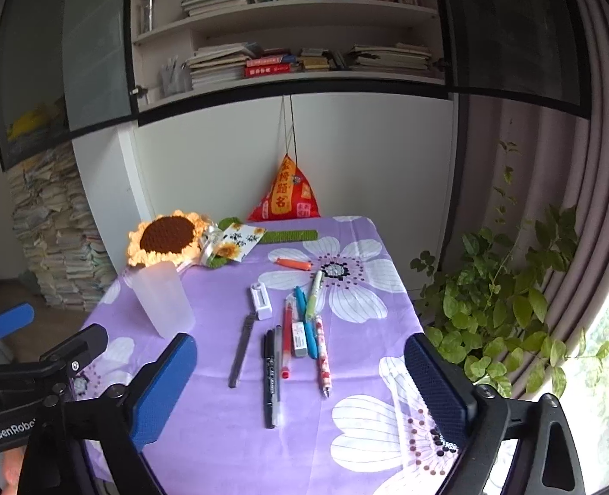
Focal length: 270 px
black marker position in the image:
[269, 379]
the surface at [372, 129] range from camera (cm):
73.0
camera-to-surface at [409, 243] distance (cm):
93.9
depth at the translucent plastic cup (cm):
31.5
